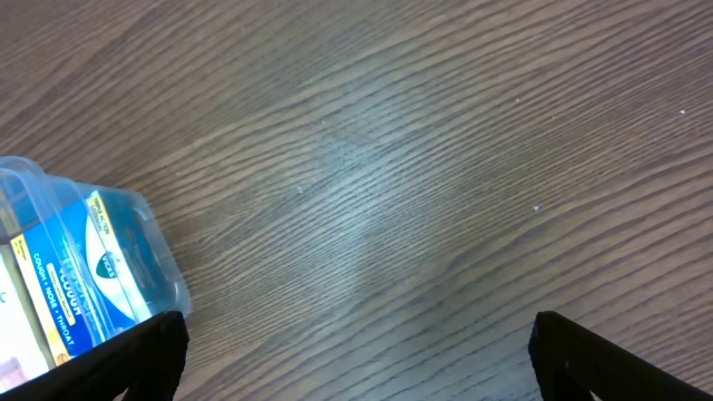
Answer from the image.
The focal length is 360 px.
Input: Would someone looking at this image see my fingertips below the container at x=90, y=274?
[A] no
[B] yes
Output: B
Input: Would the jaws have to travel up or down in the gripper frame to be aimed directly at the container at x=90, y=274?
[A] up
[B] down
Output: B
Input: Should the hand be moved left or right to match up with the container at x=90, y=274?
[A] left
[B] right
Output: A
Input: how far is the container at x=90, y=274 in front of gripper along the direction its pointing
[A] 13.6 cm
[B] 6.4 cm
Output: A
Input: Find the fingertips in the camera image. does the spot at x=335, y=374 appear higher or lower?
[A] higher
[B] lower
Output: B
